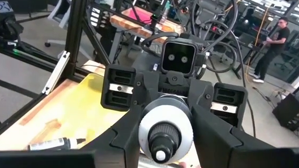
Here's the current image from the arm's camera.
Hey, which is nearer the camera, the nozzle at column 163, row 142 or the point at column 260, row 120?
The nozzle at column 163, row 142 is the nearer one.
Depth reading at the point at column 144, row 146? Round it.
Close to 0.08 m.
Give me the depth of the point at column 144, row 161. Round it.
It's roughly 0.18 m from the lens.
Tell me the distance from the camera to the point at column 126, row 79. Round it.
Approximately 0.24 m.
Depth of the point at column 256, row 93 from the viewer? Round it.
It's roughly 3.87 m from the lens.
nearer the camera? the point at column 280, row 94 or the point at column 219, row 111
Closer: the point at column 219, row 111
